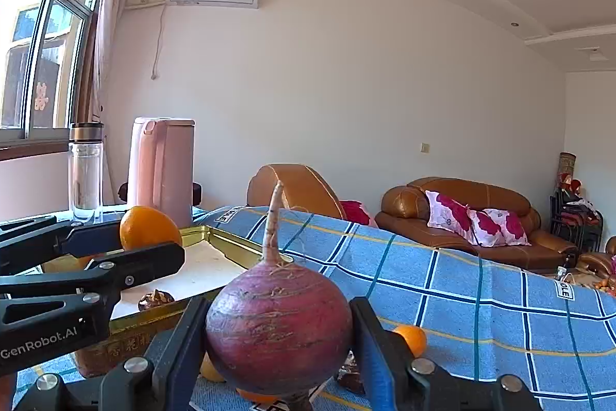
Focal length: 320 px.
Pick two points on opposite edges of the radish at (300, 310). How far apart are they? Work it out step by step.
Physical size ≈ 4.2 cm
Edge pixels: (237, 276), (351, 339)
Apparent size = √((351 - 237)² + (339 - 276)²) = 130 px
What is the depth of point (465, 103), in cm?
269.5
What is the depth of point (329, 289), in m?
0.100
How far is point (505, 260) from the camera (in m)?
2.027
